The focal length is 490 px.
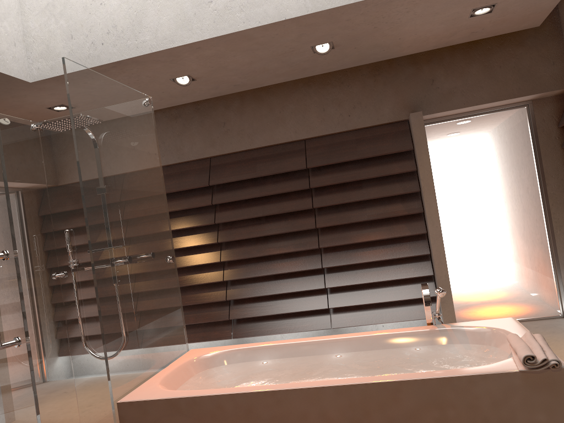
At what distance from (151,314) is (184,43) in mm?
1760

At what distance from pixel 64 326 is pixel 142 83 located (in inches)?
75.9

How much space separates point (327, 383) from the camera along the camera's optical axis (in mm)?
2152

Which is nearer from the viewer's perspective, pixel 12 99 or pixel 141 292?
pixel 141 292

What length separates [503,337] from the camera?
253 cm

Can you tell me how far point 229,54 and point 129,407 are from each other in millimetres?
2429

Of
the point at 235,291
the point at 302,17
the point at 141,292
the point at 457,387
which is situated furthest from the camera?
the point at 235,291

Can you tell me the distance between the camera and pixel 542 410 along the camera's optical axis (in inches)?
76.4

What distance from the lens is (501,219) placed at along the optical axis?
4546mm

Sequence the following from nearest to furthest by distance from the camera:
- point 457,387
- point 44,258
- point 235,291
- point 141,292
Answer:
point 457,387, point 141,292, point 44,258, point 235,291

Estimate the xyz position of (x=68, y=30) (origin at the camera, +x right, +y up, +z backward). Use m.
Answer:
(-1.50, 1.27, -3.42)

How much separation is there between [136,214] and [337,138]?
2.37m

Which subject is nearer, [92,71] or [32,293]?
[92,71]

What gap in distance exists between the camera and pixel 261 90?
4744 millimetres

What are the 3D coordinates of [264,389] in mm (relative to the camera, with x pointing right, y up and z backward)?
(-81, -803, -2209)

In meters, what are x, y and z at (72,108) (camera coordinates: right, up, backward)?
(-1.03, 0.51, -2.40)

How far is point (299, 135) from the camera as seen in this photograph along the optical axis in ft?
15.3

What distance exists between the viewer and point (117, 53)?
334 cm

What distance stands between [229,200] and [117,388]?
2.56 meters

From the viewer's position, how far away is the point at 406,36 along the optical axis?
374 centimetres

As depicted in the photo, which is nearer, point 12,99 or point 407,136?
point 12,99

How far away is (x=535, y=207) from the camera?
4.48 meters

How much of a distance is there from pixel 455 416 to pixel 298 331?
2669 millimetres
